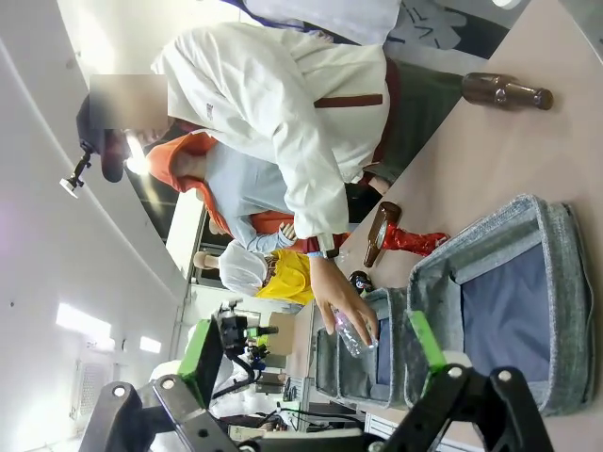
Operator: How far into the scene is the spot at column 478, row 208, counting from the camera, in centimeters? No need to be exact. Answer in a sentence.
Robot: From the viewpoint of this photo, the spot at column 478, row 208 is 49 cm away.
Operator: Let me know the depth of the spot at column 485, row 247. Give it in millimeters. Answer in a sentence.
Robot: Along the camera's viewing axis, the spot at column 485, row 247 is 402 mm out.
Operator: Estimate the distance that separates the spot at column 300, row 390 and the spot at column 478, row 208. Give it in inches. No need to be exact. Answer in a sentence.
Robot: Measured in 3D, the distance from the spot at column 300, row 390 to the spot at column 478, row 208 is 87 in.
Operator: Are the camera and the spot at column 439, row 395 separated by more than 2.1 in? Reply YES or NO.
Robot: YES
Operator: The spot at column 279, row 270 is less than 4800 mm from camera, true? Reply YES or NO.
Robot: YES
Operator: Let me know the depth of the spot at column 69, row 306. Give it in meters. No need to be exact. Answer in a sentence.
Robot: The spot at column 69, row 306 lies at roughly 2.16 m from the camera.
